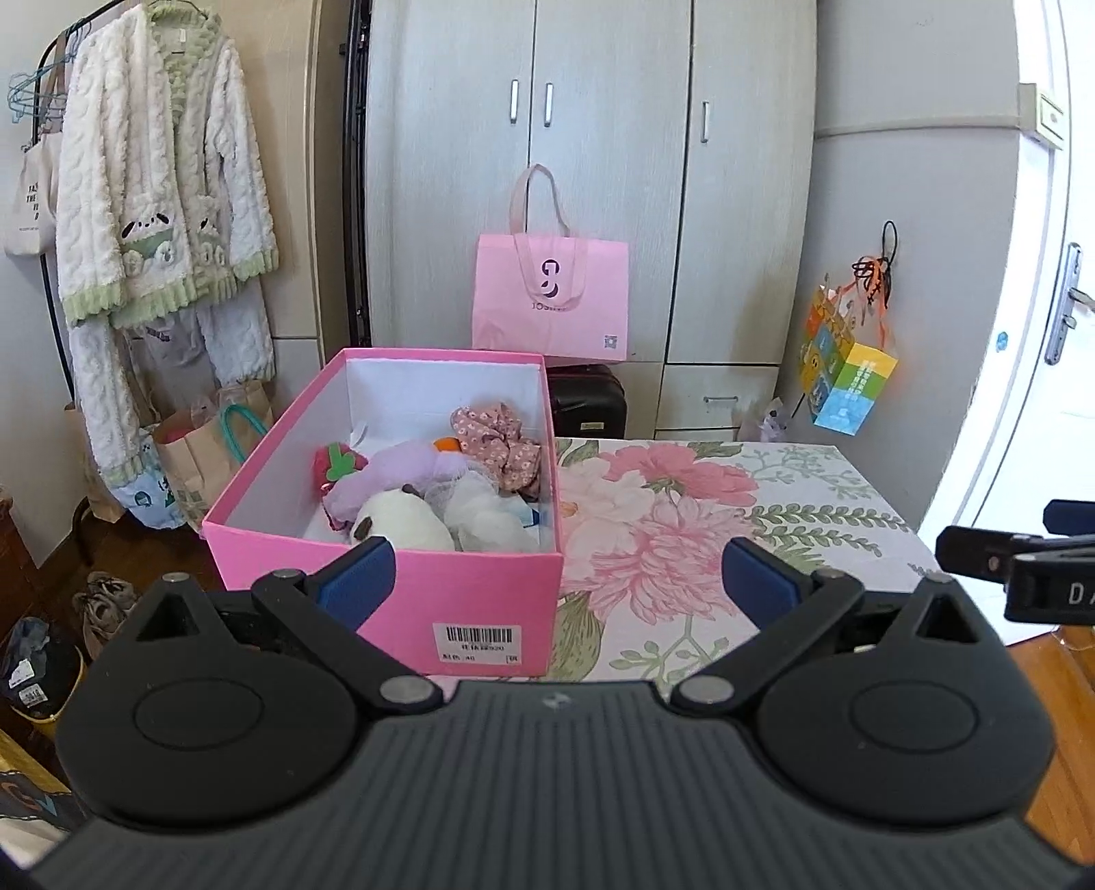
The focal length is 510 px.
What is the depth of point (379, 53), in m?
0.819
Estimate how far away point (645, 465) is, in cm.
53.5
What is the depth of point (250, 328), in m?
1.087
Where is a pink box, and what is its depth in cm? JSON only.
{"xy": [408, 393], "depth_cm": 50.1}
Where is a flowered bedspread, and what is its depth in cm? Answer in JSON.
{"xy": [651, 514], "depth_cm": 45.8}
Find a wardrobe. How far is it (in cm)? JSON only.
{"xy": [667, 116], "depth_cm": 95.9}
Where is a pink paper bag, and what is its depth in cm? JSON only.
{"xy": [549, 295], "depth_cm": 100.6}
